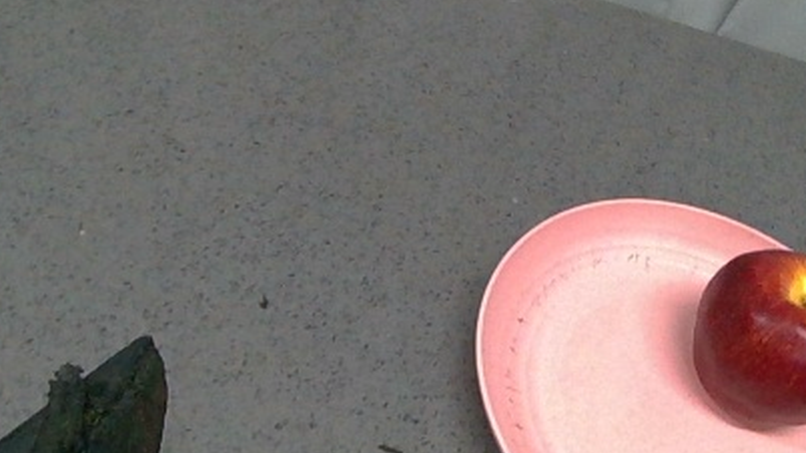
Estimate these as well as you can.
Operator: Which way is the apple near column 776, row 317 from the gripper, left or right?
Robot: Right
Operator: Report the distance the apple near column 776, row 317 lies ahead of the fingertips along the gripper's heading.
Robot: Approx. 0.199 meters
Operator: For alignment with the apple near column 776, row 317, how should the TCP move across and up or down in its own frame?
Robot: Right by 0.145 meters, down by 0.140 meters
